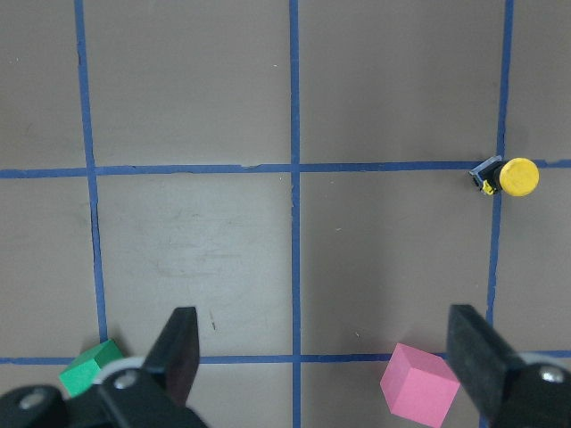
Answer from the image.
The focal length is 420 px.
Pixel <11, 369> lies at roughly 52.1 cm from the camera.
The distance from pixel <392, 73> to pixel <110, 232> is 37.7 cm.
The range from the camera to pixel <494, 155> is 48.6 cm.
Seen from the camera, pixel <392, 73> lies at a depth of 47.2 cm.
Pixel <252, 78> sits 47.2 cm from the camera.
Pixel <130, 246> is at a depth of 50.0 cm.
